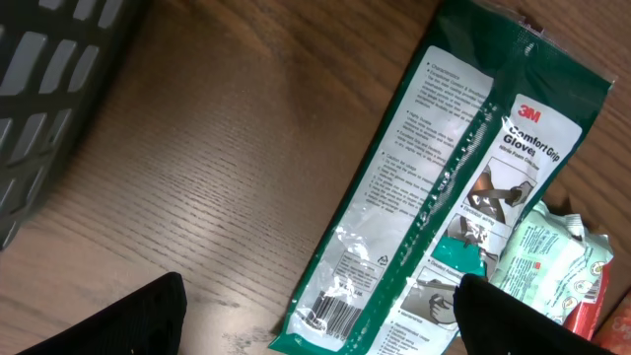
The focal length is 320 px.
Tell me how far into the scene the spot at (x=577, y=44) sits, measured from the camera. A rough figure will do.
I'd estimate 235 millimeters.
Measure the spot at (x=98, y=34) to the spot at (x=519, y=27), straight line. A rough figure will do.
Somewhere around 256 millimeters.
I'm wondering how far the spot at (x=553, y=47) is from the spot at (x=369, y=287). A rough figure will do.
roughly 214 millimeters
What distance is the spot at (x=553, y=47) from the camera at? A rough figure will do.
The camera is 217 millimeters from the spot at (x=553, y=47).
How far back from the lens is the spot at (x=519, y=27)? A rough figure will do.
About 216 millimeters.
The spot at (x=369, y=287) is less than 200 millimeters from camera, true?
no
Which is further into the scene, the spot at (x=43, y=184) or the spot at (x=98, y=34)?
The spot at (x=43, y=184), by depth.
